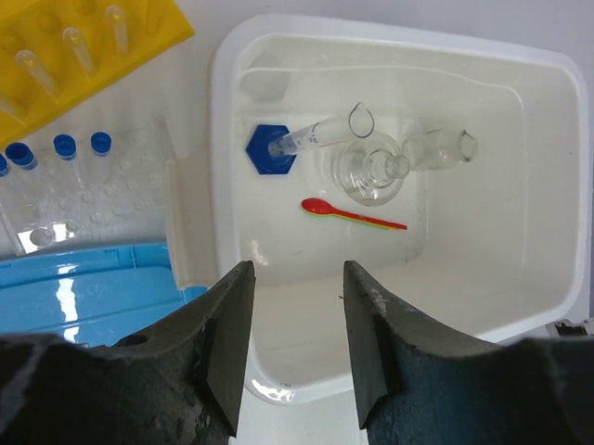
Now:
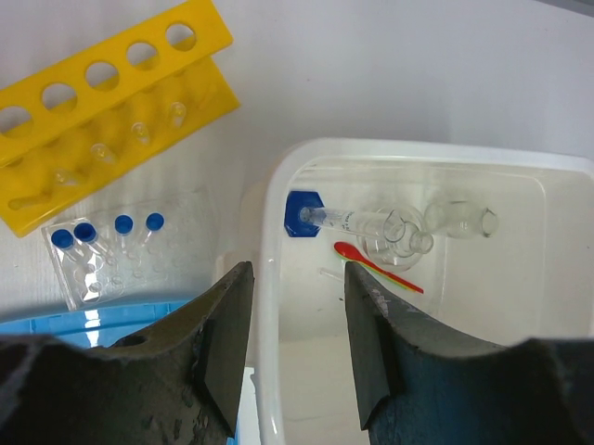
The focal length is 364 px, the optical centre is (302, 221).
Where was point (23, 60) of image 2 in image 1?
out of view
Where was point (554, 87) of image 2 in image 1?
[528, 15]
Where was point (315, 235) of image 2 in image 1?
[286, 171]
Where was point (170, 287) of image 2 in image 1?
[133, 232]
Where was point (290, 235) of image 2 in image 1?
[260, 171]
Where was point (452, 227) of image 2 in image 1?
[431, 159]
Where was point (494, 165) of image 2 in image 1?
[466, 59]
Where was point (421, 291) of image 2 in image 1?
[405, 228]
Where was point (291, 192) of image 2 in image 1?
[258, 125]
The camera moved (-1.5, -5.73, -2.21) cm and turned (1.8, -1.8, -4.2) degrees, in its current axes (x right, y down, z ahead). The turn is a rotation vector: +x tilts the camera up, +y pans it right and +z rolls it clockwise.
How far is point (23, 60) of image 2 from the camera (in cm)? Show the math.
In image 1: out of view, so can't triangulate
Estimated depth ≈ 30.5 cm
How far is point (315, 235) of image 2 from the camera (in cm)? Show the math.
In image 1: (286, 171)
Lens distortion: small
Corrected for the turn = (286, 171) rotated by (-1.8, 1.8, 4.2) degrees = (301, 182)
Disparity in y = 182 - 235 = -53 px
Pixels from centre = 182 - 221 = -39 px
Depth = (focal length × move down - pixels from centre × move ahead) / disparity = (364 × (-5.73) - (-39) × (-2.21)) / (-53) = (-2085.72 - 86.19) / (-53) = -2171.91 / (-53) = 41.0 cm
